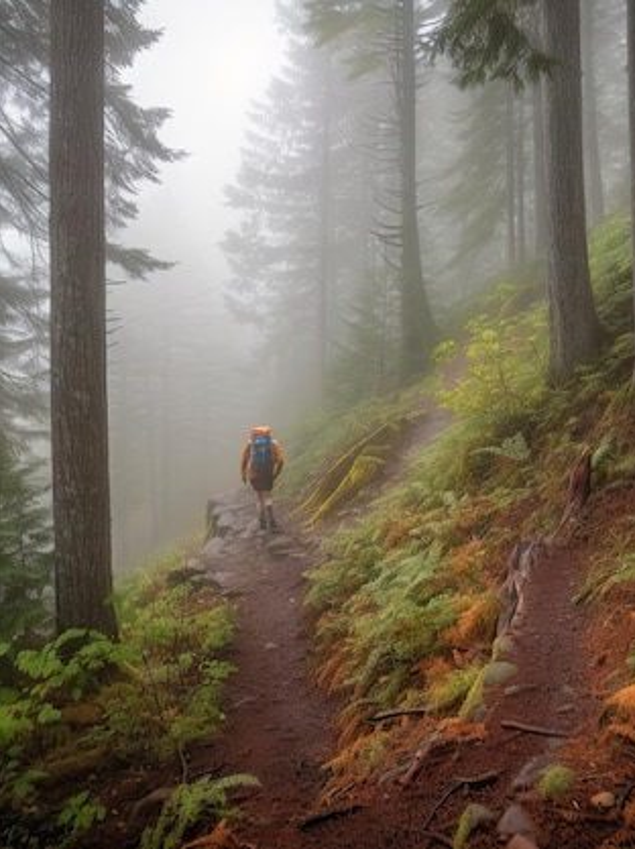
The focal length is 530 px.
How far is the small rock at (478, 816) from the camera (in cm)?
286.9
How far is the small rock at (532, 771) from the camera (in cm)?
307.0
